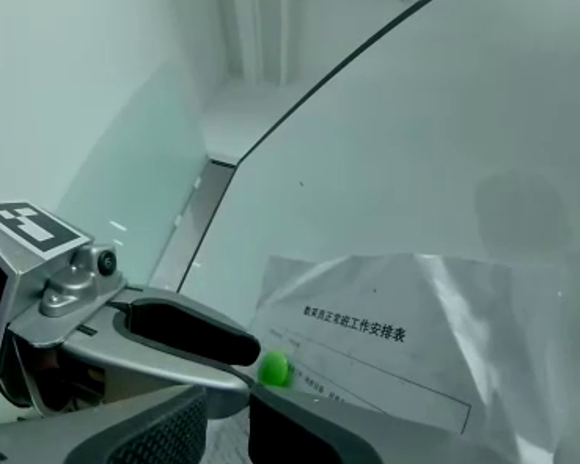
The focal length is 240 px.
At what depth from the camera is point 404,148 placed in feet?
0.560

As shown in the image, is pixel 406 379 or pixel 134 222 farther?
pixel 134 222

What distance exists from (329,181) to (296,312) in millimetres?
129

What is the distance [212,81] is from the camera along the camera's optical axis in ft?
6.721

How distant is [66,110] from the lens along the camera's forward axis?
2.467 ft

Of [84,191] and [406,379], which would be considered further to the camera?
[84,191]

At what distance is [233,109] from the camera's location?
210.1 cm

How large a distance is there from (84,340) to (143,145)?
1.430 metres

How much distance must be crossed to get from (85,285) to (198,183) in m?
1.817

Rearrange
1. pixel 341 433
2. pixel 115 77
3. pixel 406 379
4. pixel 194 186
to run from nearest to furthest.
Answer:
pixel 341 433 → pixel 406 379 → pixel 115 77 → pixel 194 186

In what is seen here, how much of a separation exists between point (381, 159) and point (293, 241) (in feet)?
0.339

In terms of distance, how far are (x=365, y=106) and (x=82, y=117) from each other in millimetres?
1292

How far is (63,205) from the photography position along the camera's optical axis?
776 millimetres

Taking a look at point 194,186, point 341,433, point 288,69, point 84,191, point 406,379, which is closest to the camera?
point 341,433

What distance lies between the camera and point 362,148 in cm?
21.6

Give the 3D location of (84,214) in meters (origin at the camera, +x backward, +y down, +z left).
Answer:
(-0.863, -0.115, 0.955)

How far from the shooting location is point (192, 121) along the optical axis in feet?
5.144

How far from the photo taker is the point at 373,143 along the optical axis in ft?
0.674

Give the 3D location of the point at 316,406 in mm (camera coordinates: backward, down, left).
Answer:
(-77, 65, -13)

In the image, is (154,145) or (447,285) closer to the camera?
(447,285)

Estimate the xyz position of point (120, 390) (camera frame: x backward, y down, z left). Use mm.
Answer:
(-78, 75, 77)

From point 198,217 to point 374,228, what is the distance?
1.850 m

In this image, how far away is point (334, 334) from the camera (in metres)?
0.132
